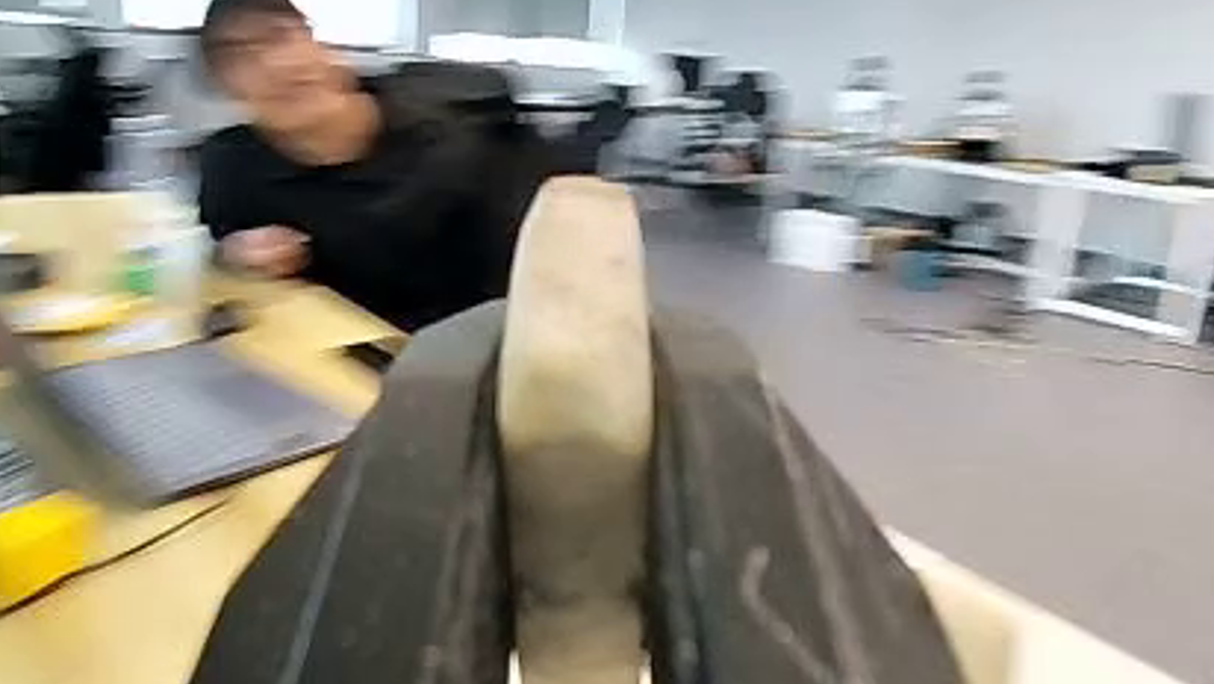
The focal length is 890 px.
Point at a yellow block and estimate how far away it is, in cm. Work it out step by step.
Location: (36, 541)
Opposite edges: (18, 507), (55, 581)
Size in pixels = sqrt((55 - 18)^2 + (581 - 507)^2) = 83 px
True size ≈ 5.6 cm
Depth = focal length * true size / size in pixels = 890 * 5.6 / 83 = 60.0 cm
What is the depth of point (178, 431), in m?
0.814
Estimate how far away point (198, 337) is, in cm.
103.8
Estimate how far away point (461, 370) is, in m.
0.078
